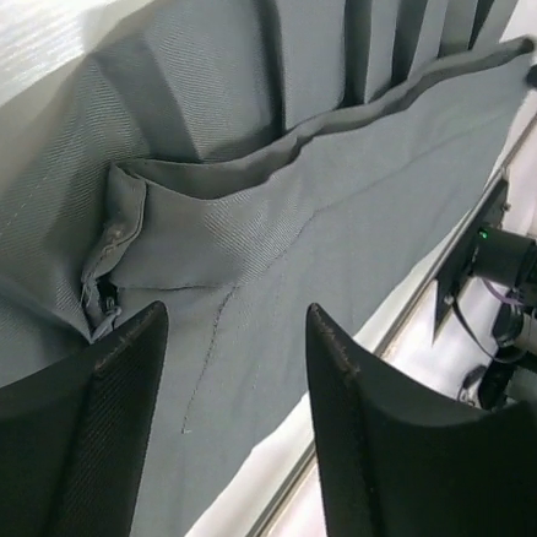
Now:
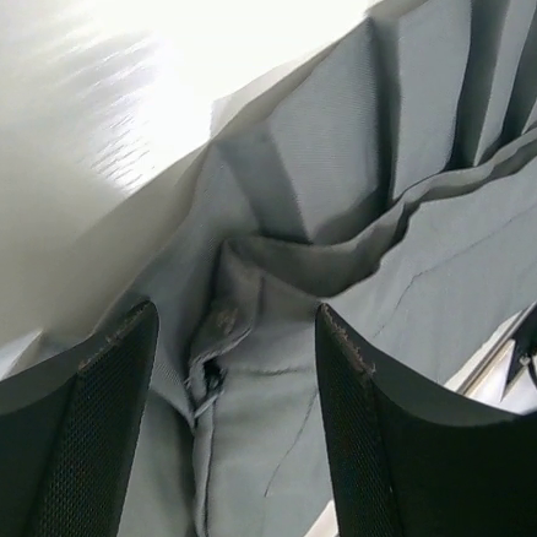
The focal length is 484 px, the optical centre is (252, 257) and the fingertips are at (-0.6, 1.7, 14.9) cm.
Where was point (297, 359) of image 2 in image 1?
[196, 274]
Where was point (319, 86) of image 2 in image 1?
[197, 5]
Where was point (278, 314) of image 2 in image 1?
[167, 219]
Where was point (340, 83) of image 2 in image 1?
[219, 6]
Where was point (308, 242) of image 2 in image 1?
[199, 161]
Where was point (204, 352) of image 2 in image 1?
[94, 267]
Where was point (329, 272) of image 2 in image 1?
[220, 185]
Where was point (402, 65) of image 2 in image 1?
out of view
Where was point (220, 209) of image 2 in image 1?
[102, 124]
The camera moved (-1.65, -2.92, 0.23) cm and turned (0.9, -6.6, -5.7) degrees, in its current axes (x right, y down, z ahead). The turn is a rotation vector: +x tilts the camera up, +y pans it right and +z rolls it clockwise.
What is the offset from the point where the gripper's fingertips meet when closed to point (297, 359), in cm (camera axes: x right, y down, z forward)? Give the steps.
Match in image 1: (196, 274)
Lens distortion: small
Corrected for the turn = (196, 274) rotated by (-0.9, 6.6, 5.7) degrees = (250, 279)
Shift in y = 279 - 359 = -80 px
Pixels from centre = 279 - 257 = 22 px
Depth = (focal length · move down - pixels from centre · move ahead) / shift = (484 · (-2.92) - 22 · 0.23) / (-80) = (-1413.28 - 5.06) / (-80) = -1418.34 / (-80) = 17.7 cm
Right of the camera = (x - centre x) · depth / focal length = (297 - 252) · 17.7 / 484 = 1.6 cm
Down from the camera = (y - centre y) · depth / focal length = (359 - 257) · 17.7 / 484 = 3.7 cm
Offset = (right, down, depth) - fingertips = (1.6, 3.7, 17.7) - (-0.6, 1.7, 14.9) = (2.2, 2.0, 2.8) cm
Between the fingers? no
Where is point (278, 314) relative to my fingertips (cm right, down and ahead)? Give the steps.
Match in image 1: (167, 219)
Lens distortion: small
Corrected for the turn = (167, 219) rotated by (-0.9, 6.6, 5.7) degrees = (227, 222)
Shift in y = 222 - 314 = -92 px
Pixels from centre = 222 - 257 = -35 px
Depth = (focal length · move down - pixels from centre · move ahead) / shift = (484 · (-2.92) - (-35) · 0.23) / (-92) = (-1413.28 - (-8.05)) / (-92) = -1405.23 / (-92) = 15.3 cm
Right of the camera = (x - centre x) · depth / focal length = (278 - 252) · 15.3 / 484 = 0.8 cm
Down from the camera = (y - centre y) · depth / focal length = (314 - 257) · 15.3 / 484 = 1.8 cm
Offset = (right, down, depth) - fingertips = (0.8, 1.8, 15.3) - (-0.6, 1.7, 14.9) = (1.4, 0.1, 0.4) cm
Between the fingers? yes
